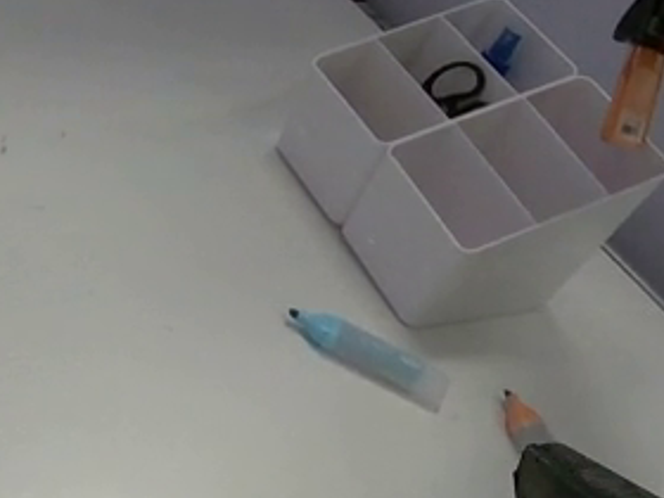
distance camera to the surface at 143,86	66 centimetres.
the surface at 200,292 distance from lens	53 centimetres.
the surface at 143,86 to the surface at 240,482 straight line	33 centimetres.
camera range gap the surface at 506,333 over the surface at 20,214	12 centimetres.
